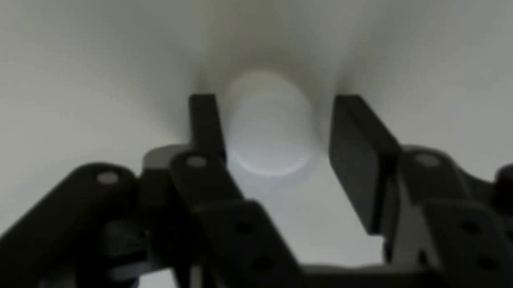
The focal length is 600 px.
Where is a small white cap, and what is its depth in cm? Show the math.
Pixel: (271, 136)
Edges: (249, 70), (286, 183)
Apparent span = √((286 − 249)² + (183 − 70)²) = 119 px
Physical span ≈ 3.4 cm
Depth = focal length × physical span ÷ apparent span = 600 × 3.4 ÷ 119 = 17.1 cm
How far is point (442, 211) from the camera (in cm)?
10.1
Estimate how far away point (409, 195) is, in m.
0.115
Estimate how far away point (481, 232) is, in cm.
9.5
